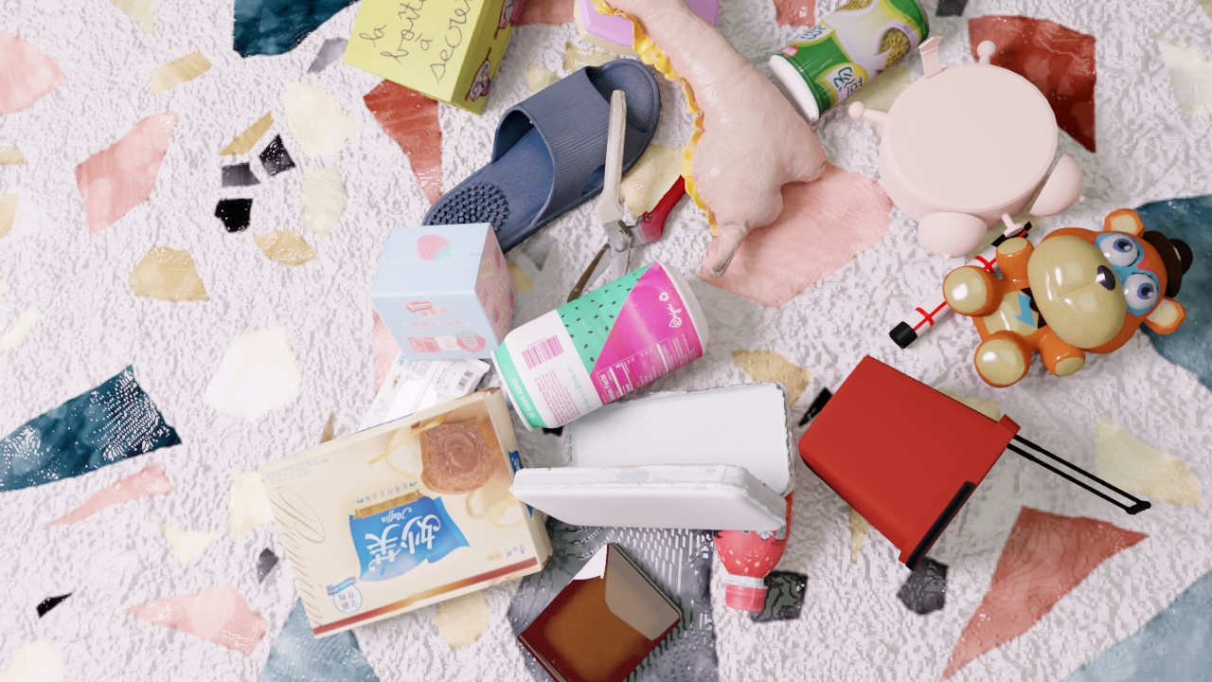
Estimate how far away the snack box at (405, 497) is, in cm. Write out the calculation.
Opposite edges: (282, 543), (521, 463)
Physical size ≈ 21.1 cm
Size in the image = √((521 - 282)² + (543 - 463)²) = 252 px
Focal length ≈ 870 px
Depth = focal length · physical size / size in the image = 870 · 21.1 / 252 = 72.8 cm
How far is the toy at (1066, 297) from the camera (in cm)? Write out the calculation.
Opposite edges: (976, 347), (1192, 256)
Physical size ≈ 18.0 cm
Size in the image = √((1192 - 976)² + (347 - 256)²) = 234 px
Depth = focal length · physical size / size in the image = 870 · 18.0 / 234 = 66.9 cm
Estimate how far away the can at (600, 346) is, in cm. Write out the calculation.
Opposite edges: (506, 394), (696, 299)
Physical size ≈ 17.4 cm
Size in the image = √((696 - 506)² + (394 - 299)²) = 212 px
Depth = focal length · physical size / size in the image = 870 · 17.4 / 212 = 71.4 cm
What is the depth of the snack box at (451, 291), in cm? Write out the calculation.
Opposite edges: (370, 292), (513, 292)
Physical size ≈ 12.3 cm
Size in the image = 513 - 370 = 143 px
Depth = focal length · physical size / size in the image = 870 · 12.3 / 143 = 74.8 cm
